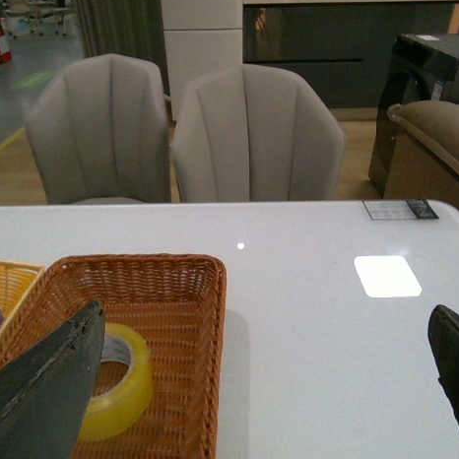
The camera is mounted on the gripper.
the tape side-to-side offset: Left: 11.7 centimetres
